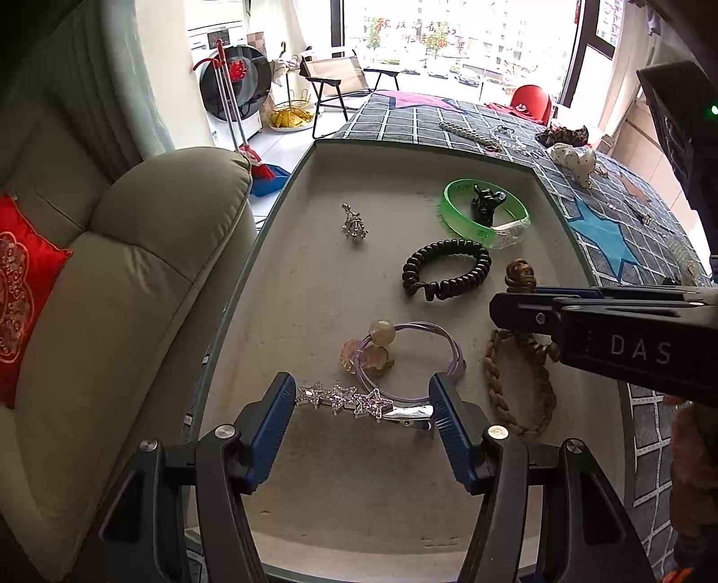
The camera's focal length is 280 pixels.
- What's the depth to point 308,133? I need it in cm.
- ~152.2 cm
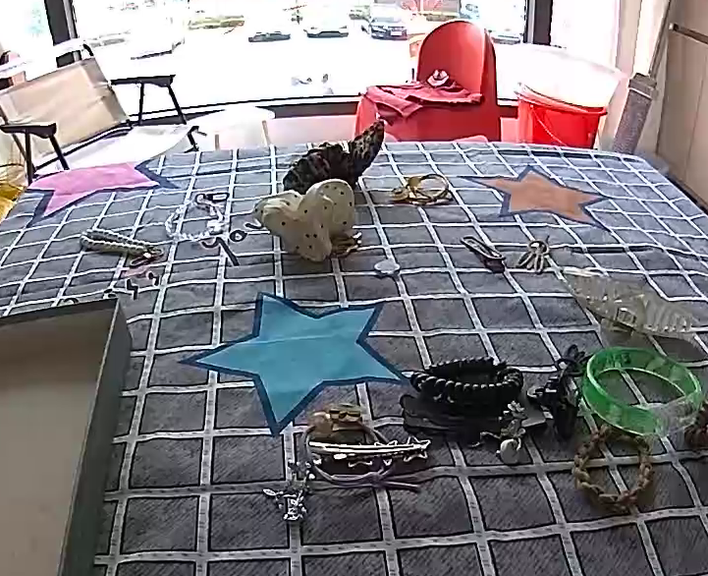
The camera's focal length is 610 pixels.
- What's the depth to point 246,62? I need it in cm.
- ~216.7 cm
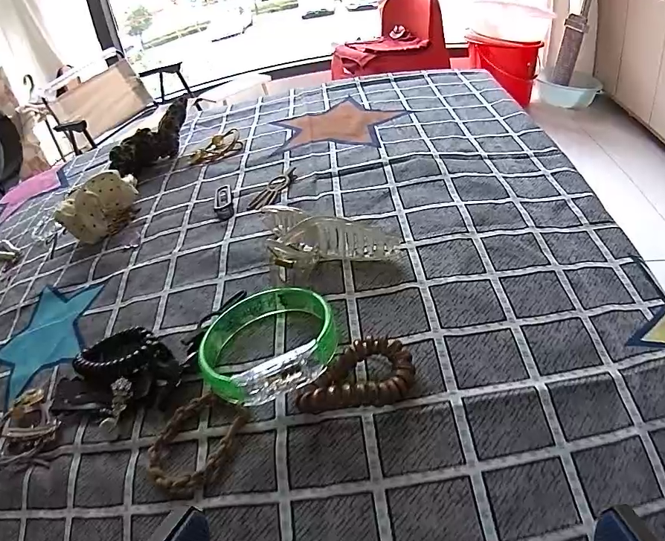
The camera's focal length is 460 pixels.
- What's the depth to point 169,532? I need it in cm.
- ~8.5 cm
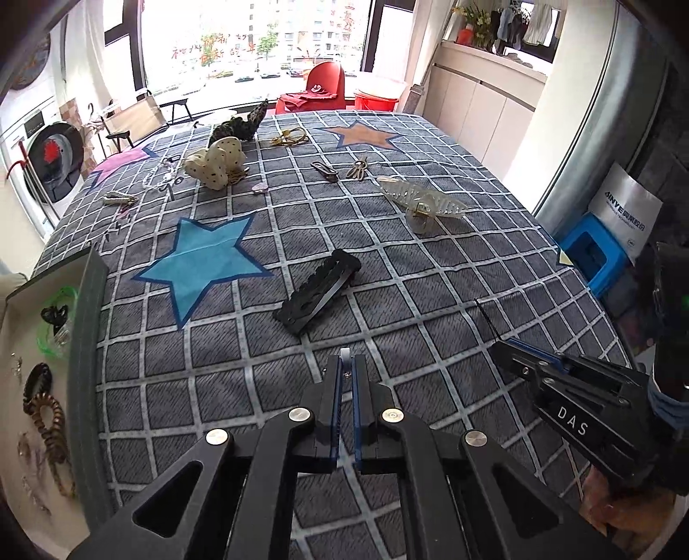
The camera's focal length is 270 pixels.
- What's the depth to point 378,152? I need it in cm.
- ~35.5 cm
